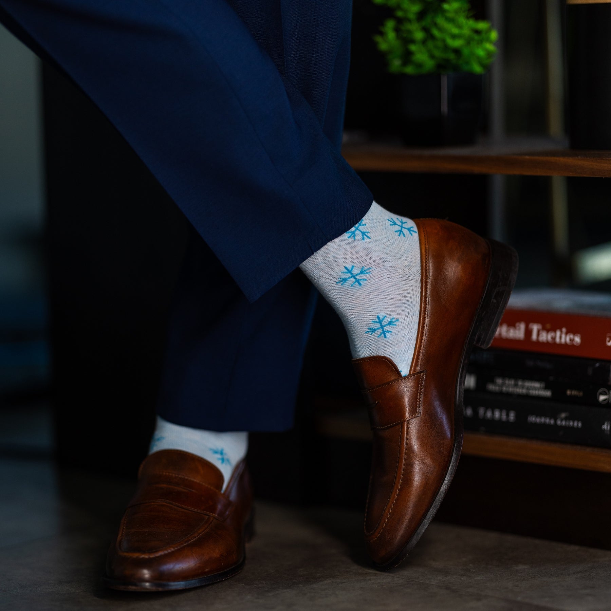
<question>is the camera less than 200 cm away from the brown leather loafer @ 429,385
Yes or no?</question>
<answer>Yes.</answer>
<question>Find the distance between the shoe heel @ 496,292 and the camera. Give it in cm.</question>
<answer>109.9 cm.</answer>
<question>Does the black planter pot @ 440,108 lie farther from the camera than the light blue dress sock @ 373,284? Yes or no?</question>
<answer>Yes.</answer>
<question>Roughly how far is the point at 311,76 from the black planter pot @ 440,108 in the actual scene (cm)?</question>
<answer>20.3 cm.</answer>
